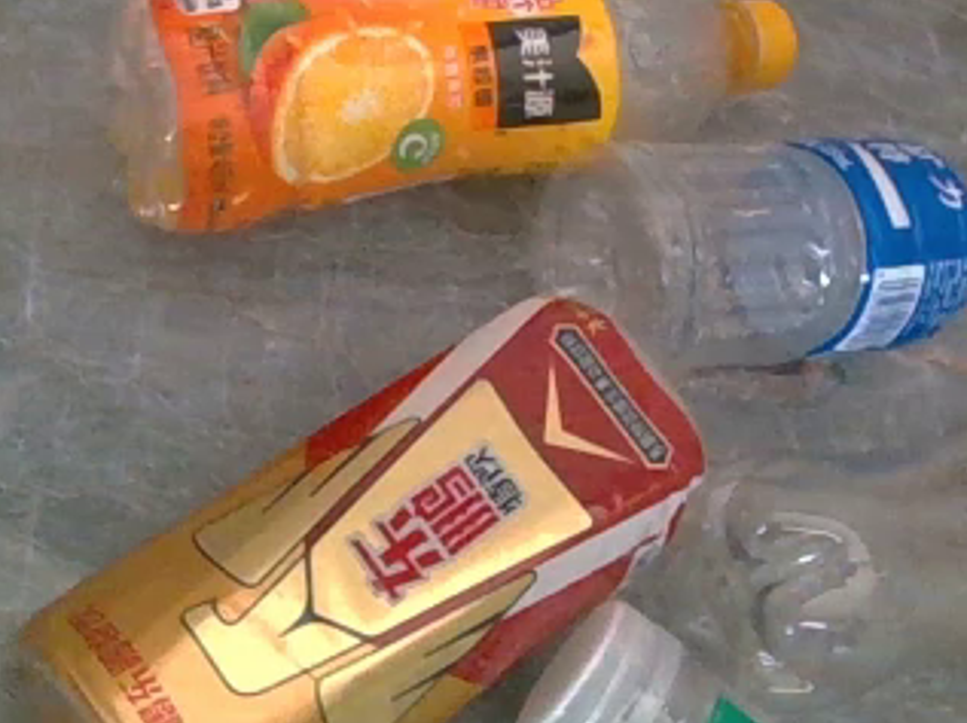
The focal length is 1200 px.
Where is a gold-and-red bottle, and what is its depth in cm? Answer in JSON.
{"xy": [349, 599], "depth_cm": 22.1}
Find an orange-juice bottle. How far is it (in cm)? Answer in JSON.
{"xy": [410, 89], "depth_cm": 30.0}
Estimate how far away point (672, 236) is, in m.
0.295
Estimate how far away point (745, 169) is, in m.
0.320
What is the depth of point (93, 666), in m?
0.204
